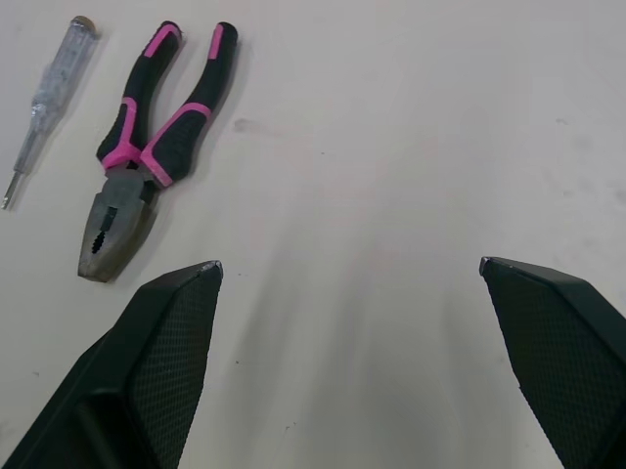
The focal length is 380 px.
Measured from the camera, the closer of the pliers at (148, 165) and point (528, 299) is point (528, 299).
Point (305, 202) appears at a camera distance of 17 cm.
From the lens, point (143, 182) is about 18 cm away.
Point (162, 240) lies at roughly 18 cm from the camera.
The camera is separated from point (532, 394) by 8 cm.
